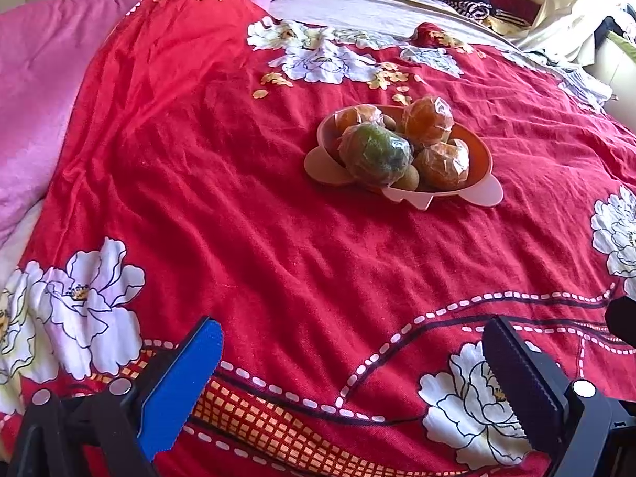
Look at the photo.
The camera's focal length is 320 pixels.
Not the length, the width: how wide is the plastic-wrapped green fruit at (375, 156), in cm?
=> 5.1
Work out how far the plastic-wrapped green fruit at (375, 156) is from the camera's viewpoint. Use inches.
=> 8.5
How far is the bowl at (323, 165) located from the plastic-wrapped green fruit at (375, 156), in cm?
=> 4.5
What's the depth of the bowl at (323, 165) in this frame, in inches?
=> 9.5
